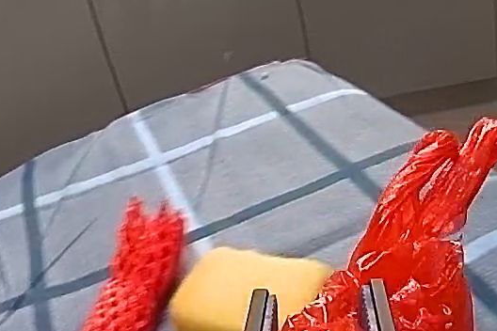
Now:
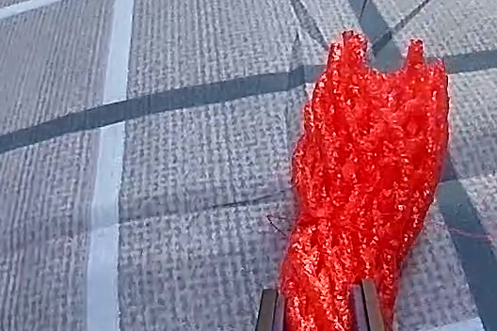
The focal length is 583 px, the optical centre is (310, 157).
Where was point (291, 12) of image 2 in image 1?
out of view
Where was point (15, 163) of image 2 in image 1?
out of view
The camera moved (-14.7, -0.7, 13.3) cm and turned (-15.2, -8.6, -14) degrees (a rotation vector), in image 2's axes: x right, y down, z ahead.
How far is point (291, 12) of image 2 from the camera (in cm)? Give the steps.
Match in image 1: out of view, so can't triangulate
Depth: about 23.9 cm
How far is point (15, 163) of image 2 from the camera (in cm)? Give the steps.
Match in image 1: out of view, so can't triangulate
Depth: about 19.5 cm
